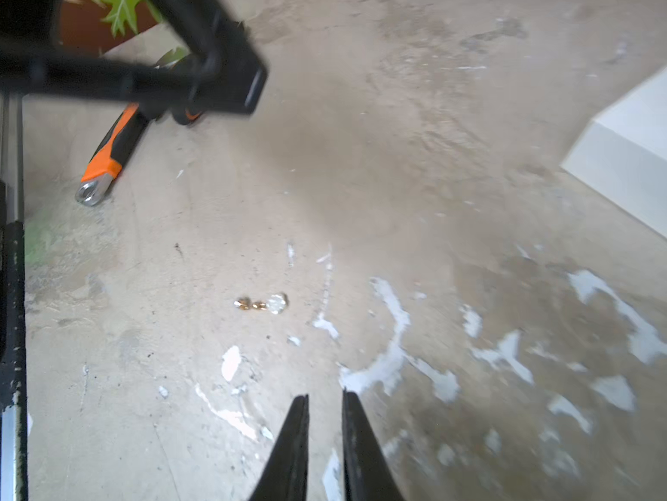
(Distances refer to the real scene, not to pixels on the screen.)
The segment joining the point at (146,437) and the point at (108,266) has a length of 12.3 cm.
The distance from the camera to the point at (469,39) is 26.4 cm.
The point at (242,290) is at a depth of 18.8 cm.
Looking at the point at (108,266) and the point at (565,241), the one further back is the point at (108,266).
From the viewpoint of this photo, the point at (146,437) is 15.7 cm away.
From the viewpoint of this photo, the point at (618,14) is 24.9 cm away.
